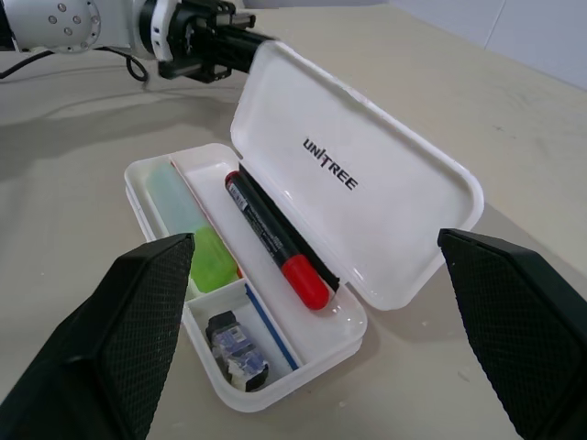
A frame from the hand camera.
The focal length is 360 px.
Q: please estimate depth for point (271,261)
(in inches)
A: Maybe 9.6 in.
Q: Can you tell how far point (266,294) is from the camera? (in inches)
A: About 8.8 in from the camera.
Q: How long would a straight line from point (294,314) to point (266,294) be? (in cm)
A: About 2.2 cm.
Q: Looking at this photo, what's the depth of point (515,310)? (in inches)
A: Roughly 2.7 in from the viewpoint.
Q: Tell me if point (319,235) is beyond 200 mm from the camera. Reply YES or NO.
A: YES
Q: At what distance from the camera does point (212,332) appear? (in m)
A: Close to 0.199 m.
